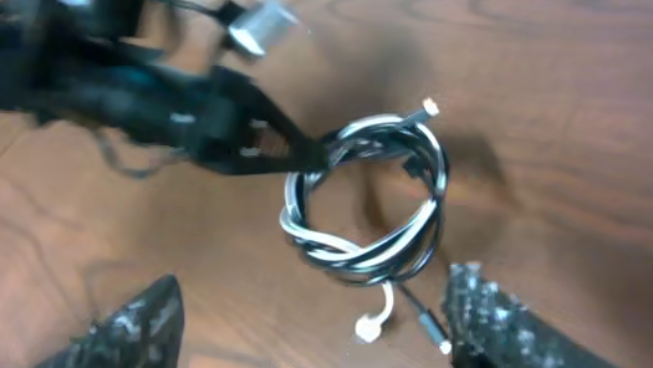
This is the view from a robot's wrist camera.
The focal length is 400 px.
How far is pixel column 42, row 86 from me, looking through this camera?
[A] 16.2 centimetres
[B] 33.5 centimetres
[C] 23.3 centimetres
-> [C] 23.3 centimetres
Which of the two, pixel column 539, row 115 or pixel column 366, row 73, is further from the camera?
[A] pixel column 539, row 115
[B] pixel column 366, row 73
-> [B] pixel column 366, row 73
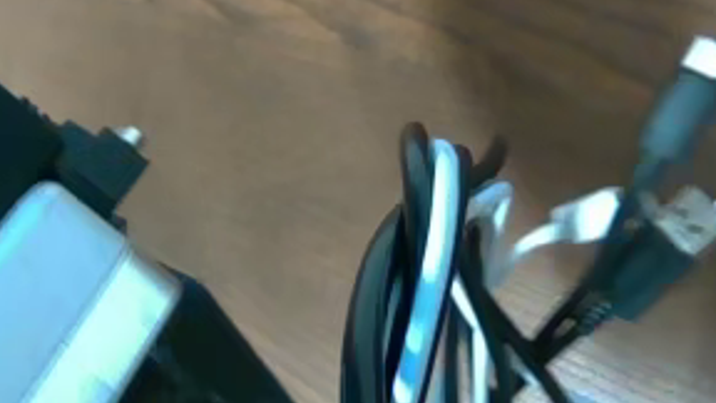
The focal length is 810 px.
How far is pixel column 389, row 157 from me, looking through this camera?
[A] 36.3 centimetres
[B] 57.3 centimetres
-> [A] 36.3 centimetres
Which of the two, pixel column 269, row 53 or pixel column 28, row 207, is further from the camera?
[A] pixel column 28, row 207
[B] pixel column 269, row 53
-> [B] pixel column 269, row 53
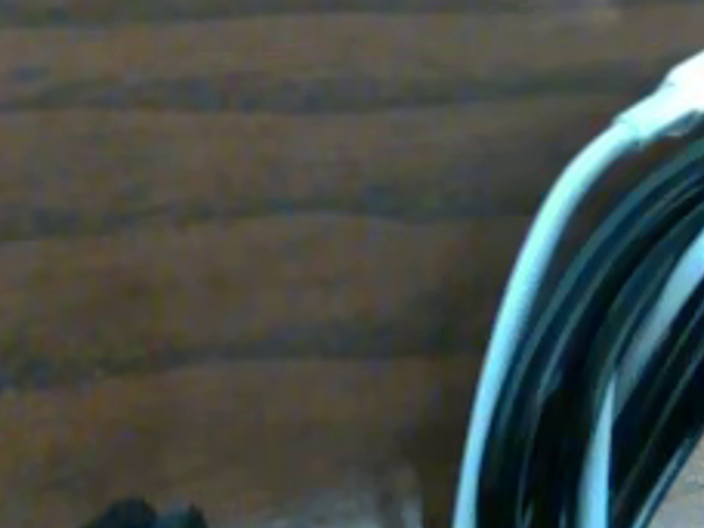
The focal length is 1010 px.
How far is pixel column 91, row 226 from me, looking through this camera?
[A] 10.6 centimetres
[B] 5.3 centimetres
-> [A] 10.6 centimetres
